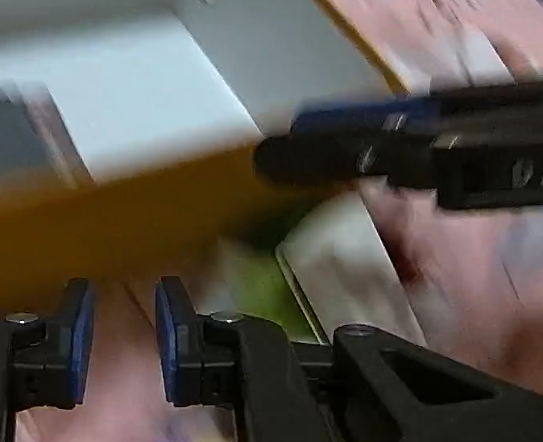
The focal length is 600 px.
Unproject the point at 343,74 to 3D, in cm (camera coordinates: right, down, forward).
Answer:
(4.6, -8.8, 36.3)

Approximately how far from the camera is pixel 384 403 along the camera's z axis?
8.1 centimetres

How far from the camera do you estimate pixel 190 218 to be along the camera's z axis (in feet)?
0.939

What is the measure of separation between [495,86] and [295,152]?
9.3cm

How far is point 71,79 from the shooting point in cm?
38.6

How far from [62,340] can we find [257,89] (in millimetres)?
338

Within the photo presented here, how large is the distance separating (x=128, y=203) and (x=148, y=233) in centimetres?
3.8

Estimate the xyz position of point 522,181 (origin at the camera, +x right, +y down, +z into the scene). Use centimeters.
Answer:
(6.7, -0.9, 14.9)

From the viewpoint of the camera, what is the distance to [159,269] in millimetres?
323

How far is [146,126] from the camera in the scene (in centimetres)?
39.2

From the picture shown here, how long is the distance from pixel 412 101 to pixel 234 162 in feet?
0.268

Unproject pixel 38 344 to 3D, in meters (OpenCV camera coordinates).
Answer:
(-0.042, 0.024, 0.105)

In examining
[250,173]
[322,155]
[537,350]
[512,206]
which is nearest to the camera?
[512,206]

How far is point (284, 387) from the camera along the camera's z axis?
0.087m

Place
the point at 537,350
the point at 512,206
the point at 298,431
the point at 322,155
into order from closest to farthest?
the point at 298,431 < the point at 512,206 < the point at 322,155 < the point at 537,350

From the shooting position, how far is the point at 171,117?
0.406m

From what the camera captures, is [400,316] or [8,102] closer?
[8,102]

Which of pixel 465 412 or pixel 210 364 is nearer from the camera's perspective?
pixel 465 412

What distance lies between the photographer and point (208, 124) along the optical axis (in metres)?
0.417

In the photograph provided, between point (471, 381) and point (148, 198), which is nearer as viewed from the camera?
point (471, 381)

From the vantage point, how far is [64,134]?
284mm

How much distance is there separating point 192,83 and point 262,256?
0.157 m
